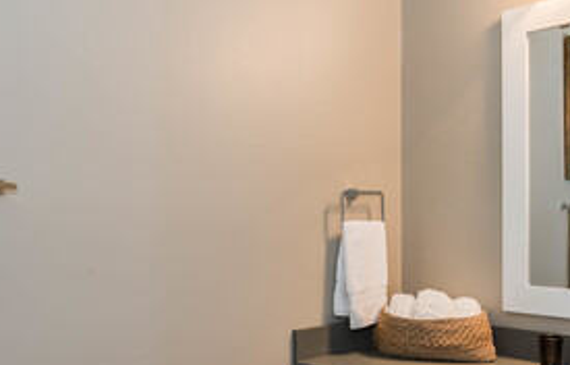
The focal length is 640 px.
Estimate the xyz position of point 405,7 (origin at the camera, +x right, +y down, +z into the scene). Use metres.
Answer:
(0.47, -0.66, 2.48)

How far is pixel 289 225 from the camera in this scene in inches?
80.6

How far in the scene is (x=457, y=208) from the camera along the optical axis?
7.32 feet

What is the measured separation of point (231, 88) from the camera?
1.95 metres

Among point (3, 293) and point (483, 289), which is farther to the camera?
point (483, 289)

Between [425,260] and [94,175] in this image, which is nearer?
[94,175]

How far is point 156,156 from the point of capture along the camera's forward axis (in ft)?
5.83

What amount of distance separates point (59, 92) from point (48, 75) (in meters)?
0.04

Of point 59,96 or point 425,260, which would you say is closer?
point 59,96

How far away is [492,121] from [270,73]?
2.52ft

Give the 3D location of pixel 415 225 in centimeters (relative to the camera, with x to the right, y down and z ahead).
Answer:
(50, 16, 237)

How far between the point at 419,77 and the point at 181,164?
1.04 metres

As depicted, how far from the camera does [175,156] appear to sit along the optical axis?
5.95ft

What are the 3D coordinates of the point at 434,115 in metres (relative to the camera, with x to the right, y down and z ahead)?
(0.56, -0.24, 2.34)

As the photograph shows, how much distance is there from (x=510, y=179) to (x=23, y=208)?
1430 millimetres

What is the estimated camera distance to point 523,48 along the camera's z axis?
205 centimetres

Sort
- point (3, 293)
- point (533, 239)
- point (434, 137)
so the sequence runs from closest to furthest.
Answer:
point (3, 293), point (533, 239), point (434, 137)

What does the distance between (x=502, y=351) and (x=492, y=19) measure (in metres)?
1.13

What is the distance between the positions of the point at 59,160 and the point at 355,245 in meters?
0.94

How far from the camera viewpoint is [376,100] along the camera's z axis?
2.37 meters

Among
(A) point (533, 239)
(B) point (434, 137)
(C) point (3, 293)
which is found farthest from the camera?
(B) point (434, 137)

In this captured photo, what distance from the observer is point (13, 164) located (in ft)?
5.10

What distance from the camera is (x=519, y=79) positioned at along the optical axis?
2.05 meters
